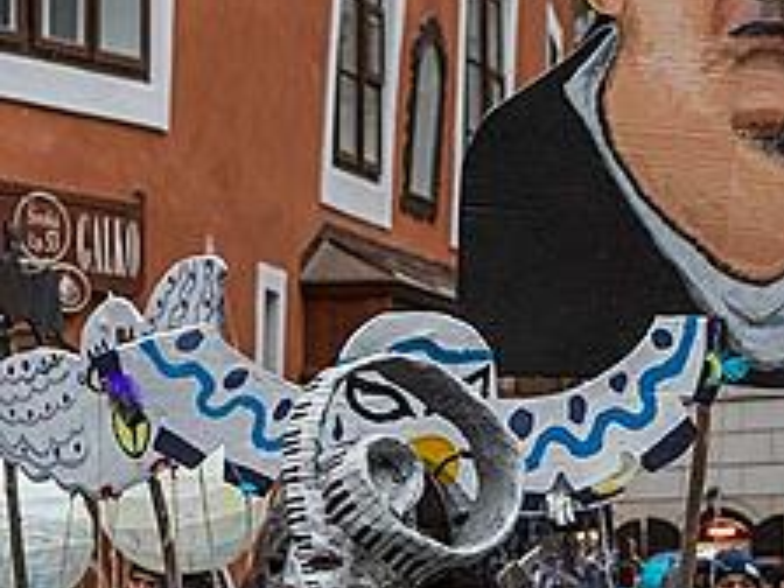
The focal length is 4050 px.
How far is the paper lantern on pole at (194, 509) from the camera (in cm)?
978.1
